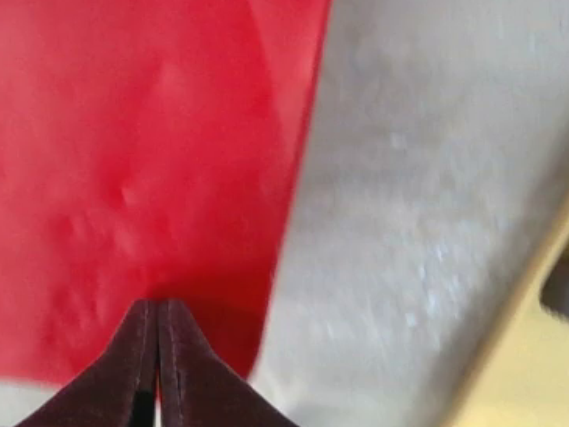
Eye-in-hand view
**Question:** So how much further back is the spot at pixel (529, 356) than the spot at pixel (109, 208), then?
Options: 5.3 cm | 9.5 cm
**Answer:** 9.5 cm

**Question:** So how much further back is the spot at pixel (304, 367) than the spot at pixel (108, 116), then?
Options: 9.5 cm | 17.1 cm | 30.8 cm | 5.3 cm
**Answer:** 9.5 cm

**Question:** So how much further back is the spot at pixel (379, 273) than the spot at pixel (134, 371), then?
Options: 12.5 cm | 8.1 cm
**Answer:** 12.5 cm

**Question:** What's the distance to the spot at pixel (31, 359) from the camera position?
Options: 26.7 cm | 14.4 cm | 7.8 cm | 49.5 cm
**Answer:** 14.4 cm

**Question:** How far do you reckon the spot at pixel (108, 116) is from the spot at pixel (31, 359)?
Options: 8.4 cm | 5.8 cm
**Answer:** 5.8 cm

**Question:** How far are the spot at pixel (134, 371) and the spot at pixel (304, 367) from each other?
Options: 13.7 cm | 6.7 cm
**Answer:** 13.7 cm

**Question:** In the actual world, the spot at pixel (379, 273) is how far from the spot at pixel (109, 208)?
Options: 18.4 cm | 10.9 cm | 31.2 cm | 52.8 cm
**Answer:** 10.9 cm

